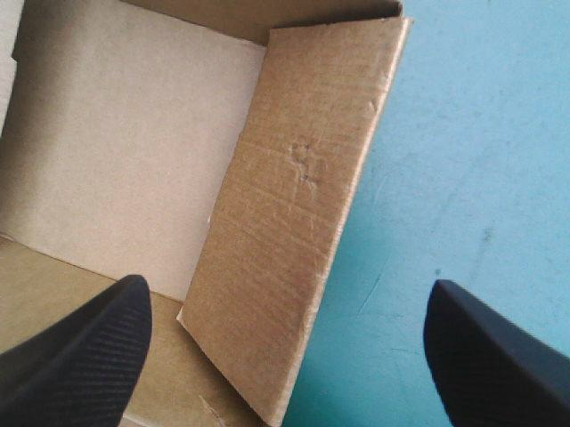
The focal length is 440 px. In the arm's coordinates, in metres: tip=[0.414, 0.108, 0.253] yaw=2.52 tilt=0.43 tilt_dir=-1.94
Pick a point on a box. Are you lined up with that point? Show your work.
Box: at (135, 101)
Going straight down, the gripper lands at: (303, 279)
Gap right in the picture: about -0.121 m
Gap up in the picture: about 0.102 m
Picture right, in the arm's axes = (cos(yaw), sin(yaw)) = (cos(2.52), sin(2.52)) = (-0.813, 0.582)
Picture up, in the arm's axes = (-sin(yaw), cos(yaw)) = (-0.582, -0.813)
Move = gap right * picture right + gap up * picture up = -0.121 * (-0.813, 0.582) + 0.102 * (-0.582, -0.813) = (0.039, -0.153) m
New position = tip + move = (0.414, 0.108) + (0.039, -0.153) = (0.453, -0.045) m
Distance to move = sqrt(0.039^2 + (-0.153)^2) = 0.158 m
Lined up (within 0.02 m)? 0.158 >= 0.02, so no
